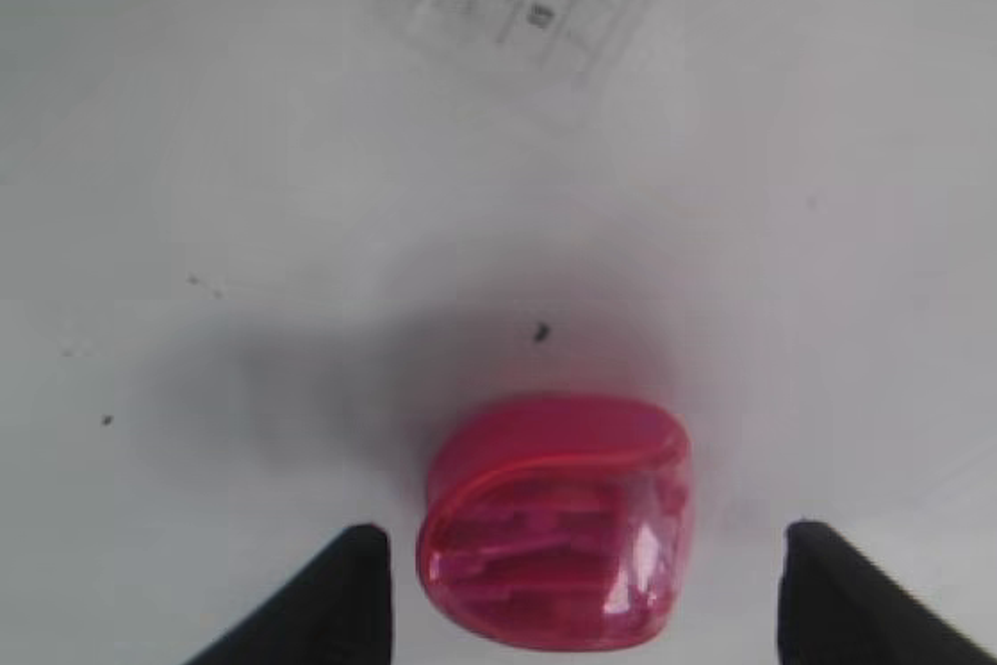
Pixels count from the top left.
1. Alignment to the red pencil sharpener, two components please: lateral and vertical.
Approximately 4 mm to the left and 5 mm up.
